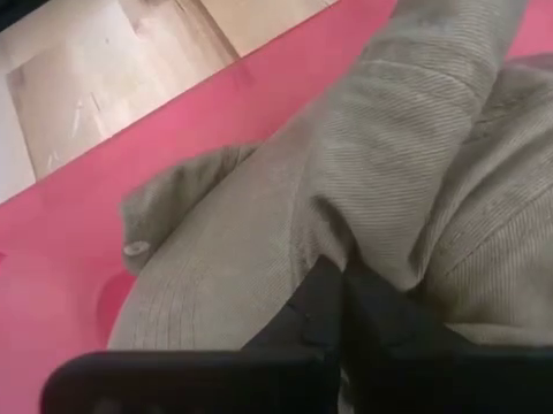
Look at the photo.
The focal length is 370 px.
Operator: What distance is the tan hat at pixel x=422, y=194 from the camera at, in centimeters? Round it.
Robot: Depth: 9 centimeters.
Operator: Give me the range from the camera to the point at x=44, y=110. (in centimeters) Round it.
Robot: 21 centimeters or so.
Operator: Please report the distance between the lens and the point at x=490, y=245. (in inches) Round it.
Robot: 3 inches, roughly.
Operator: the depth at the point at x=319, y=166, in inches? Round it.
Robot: 4 inches or so.
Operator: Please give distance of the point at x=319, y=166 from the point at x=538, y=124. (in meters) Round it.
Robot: The distance is about 0.06 meters.
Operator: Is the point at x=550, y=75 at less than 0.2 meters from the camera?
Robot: yes
